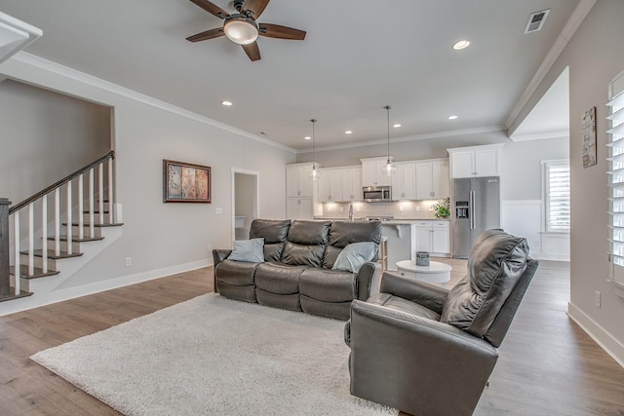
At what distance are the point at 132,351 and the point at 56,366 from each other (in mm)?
446

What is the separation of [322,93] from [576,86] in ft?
9.45

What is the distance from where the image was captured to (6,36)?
882 mm

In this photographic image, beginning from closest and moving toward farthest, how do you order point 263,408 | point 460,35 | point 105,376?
point 263,408
point 105,376
point 460,35

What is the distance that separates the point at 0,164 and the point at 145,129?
5.97 feet

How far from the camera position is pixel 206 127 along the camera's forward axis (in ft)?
18.0

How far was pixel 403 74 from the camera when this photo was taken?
12.2 feet

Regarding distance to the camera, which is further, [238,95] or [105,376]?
[238,95]

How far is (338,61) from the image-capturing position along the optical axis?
3.37m

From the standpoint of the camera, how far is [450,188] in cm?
620

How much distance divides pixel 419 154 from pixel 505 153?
1736 mm

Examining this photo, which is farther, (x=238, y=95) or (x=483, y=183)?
(x=483, y=183)

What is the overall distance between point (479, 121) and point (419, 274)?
4.18m

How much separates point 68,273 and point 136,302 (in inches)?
36.6

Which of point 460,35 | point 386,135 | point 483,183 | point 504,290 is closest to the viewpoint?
point 504,290

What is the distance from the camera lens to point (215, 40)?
2918 mm

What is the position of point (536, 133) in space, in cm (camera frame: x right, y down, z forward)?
(454, -150, 578)

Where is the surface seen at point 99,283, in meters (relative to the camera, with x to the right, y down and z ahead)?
(-2.87, 1.02, 3.88)

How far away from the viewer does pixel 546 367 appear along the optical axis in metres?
1.98

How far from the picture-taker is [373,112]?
520 cm

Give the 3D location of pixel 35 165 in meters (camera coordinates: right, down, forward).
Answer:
(-4.04, -0.63, 4.18)

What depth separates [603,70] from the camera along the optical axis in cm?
221

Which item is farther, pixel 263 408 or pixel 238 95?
pixel 238 95
